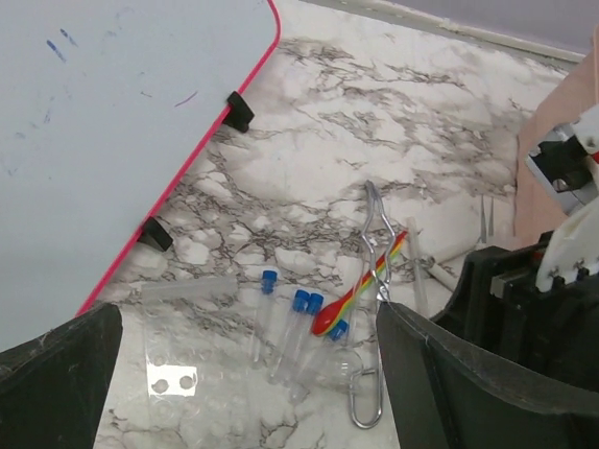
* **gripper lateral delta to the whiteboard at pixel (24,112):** 15.5 cm to the left
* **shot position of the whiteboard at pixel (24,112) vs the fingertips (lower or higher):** higher
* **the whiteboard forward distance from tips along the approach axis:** 18.2 cm
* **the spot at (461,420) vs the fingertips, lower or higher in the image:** lower
